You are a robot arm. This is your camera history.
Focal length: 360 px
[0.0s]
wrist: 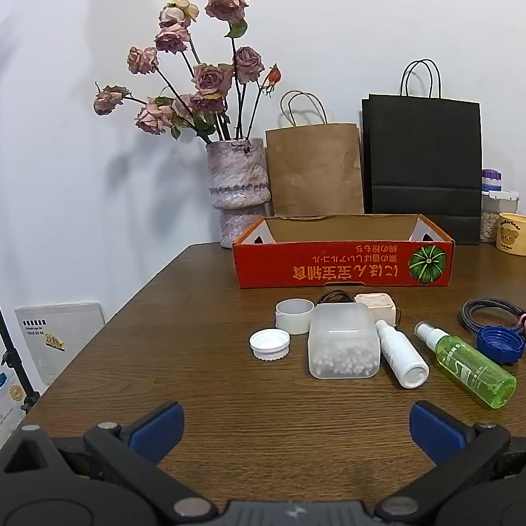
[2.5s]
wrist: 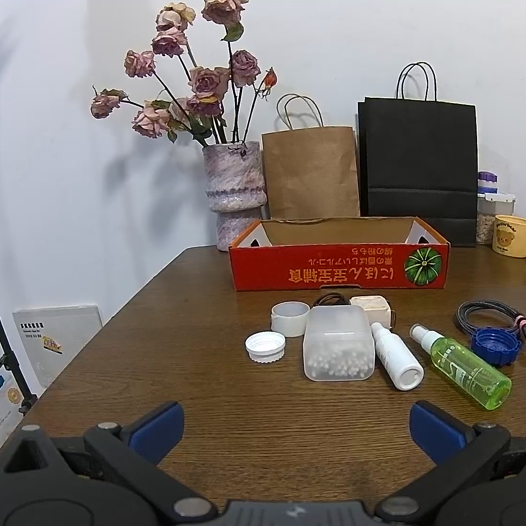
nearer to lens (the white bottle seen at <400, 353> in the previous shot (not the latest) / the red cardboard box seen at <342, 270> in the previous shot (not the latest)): white bottle
